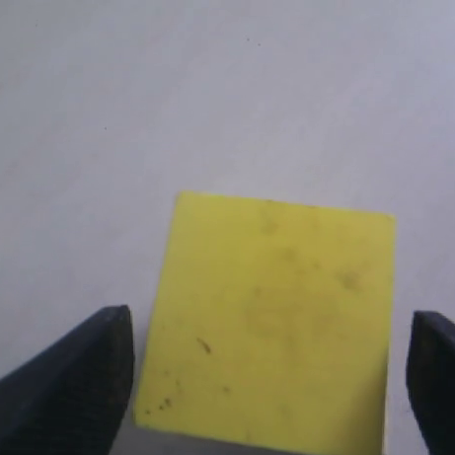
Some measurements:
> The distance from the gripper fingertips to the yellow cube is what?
0.5 centimeters.
